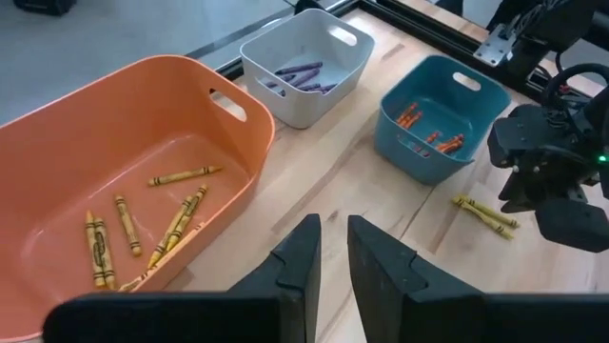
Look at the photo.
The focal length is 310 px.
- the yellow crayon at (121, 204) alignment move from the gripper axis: 0.23 m to the left / 0.10 m down
